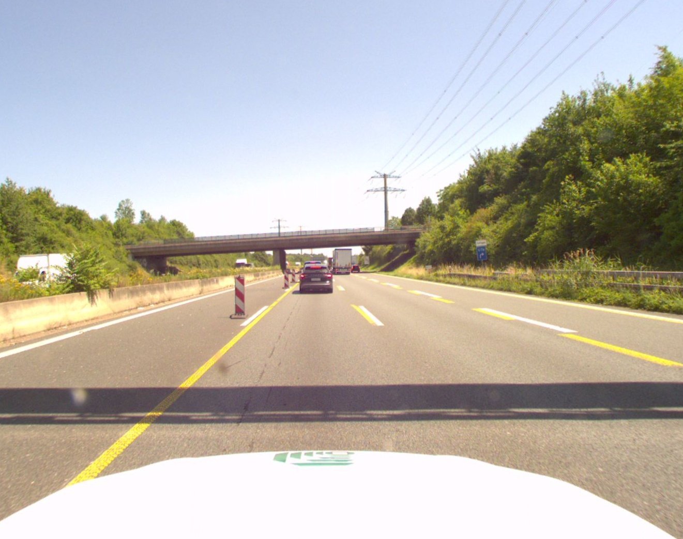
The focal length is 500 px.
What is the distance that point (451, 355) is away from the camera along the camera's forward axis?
28.0ft

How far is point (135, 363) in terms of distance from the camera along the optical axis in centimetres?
777

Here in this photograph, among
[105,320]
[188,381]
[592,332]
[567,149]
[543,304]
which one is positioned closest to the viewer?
[188,381]

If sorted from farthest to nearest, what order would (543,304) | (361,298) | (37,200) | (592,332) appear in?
(37,200)
(361,298)
(543,304)
(592,332)

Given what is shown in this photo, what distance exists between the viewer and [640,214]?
2534cm

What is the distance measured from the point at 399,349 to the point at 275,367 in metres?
2.52

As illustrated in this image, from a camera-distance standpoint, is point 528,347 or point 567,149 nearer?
point 528,347

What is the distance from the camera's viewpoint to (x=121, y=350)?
8.95 metres

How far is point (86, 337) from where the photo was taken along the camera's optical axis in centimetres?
1060

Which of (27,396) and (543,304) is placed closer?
(27,396)

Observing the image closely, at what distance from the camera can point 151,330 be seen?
1179cm

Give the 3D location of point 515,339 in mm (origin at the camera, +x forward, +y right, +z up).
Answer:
(10121, 3359, -1349)

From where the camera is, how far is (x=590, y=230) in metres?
29.8

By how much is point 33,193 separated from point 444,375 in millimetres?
76446

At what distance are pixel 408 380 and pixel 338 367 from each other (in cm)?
117

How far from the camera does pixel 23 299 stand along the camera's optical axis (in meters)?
11.3

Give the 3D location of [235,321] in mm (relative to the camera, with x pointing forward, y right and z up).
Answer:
(13698, -2975, -1416)

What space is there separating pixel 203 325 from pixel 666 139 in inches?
1166

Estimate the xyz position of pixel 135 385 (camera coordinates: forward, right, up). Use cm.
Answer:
(631, -267, -148)

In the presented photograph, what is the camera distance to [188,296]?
24435 millimetres

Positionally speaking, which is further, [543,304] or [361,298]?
[361,298]

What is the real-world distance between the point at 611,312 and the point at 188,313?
12956 millimetres

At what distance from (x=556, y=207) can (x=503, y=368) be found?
1080 inches
